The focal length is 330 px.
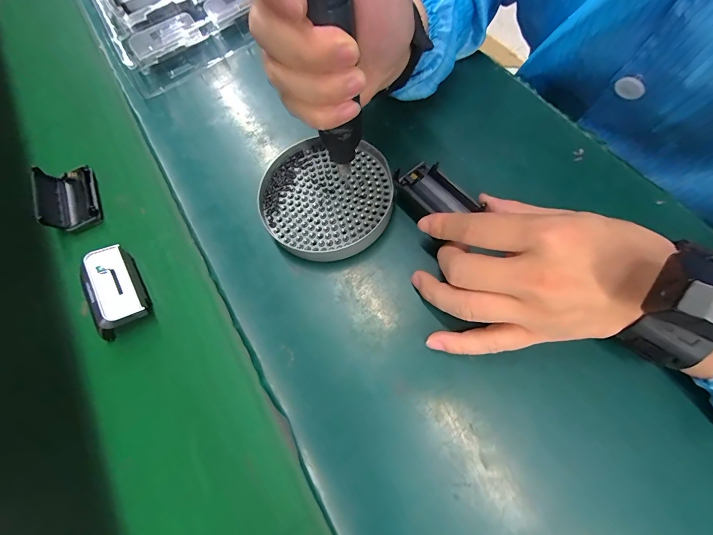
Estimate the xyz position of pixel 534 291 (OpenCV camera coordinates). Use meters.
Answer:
(0.104, 0.014, 0.194)

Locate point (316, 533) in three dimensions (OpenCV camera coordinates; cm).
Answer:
(-2.6, 17.5, 21.8)

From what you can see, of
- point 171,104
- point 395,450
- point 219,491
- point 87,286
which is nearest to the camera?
point 395,450

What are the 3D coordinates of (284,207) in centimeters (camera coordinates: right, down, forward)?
(-6.3, -5.3, 29.1)

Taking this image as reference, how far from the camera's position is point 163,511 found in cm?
23.8

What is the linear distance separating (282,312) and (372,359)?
80 millimetres

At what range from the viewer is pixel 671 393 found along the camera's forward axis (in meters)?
0.21

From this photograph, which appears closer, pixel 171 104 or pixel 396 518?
pixel 396 518

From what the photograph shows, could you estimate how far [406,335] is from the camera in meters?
0.25

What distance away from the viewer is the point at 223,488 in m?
0.25

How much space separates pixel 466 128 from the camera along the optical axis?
316mm

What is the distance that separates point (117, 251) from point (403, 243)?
254 mm

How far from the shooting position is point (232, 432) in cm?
26.5

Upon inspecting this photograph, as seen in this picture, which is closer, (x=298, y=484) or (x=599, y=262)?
(x=599, y=262)

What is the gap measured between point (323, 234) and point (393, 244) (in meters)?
0.06

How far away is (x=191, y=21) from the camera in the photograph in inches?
14.73

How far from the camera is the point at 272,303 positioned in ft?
0.88

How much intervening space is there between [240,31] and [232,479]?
0.45 m

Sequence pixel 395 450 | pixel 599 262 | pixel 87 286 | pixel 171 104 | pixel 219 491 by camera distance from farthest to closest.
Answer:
pixel 171 104
pixel 87 286
pixel 219 491
pixel 395 450
pixel 599 262

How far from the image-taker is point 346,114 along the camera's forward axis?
207mm

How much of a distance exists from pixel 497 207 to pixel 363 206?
0.349ft

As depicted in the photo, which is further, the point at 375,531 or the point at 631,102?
the point at 631,102
